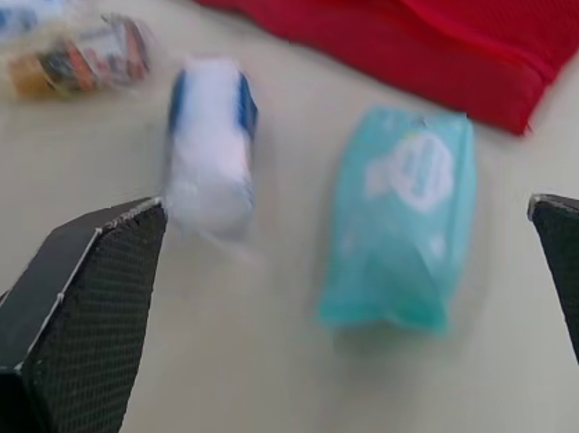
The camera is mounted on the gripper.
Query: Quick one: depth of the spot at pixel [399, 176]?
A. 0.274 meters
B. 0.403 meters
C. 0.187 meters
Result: C. 0.187 meters
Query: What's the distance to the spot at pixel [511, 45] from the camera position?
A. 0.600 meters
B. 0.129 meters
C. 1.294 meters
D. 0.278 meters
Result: D. 0.278 meters
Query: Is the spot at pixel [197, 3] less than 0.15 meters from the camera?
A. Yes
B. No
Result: B. No
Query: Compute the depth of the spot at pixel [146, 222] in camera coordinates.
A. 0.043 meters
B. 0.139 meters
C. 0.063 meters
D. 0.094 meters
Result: D. 0.094 meters
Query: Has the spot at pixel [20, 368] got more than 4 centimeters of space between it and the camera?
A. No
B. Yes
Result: B. Yes
